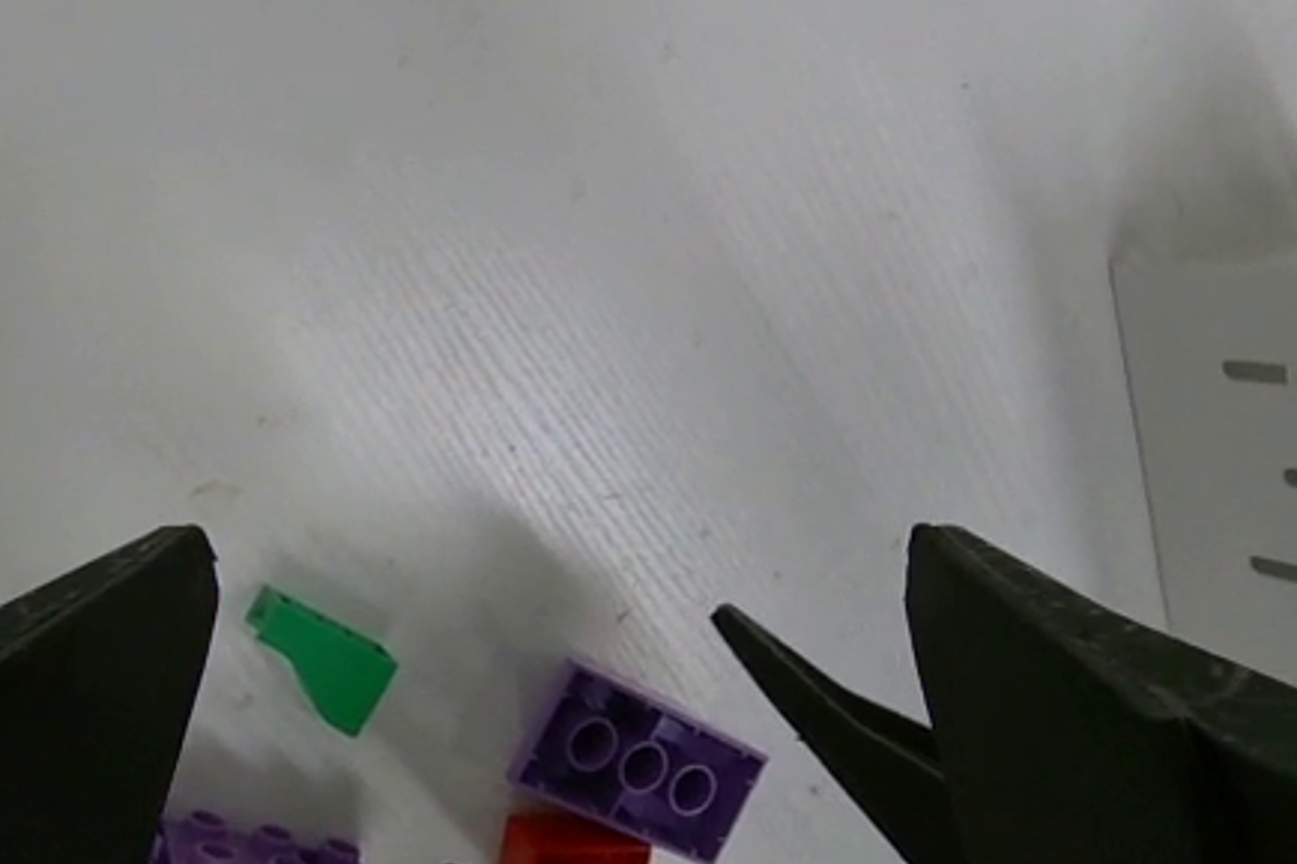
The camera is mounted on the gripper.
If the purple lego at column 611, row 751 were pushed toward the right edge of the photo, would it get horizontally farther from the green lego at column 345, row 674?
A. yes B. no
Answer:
A
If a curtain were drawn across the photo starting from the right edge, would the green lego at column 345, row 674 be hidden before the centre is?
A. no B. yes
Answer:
A
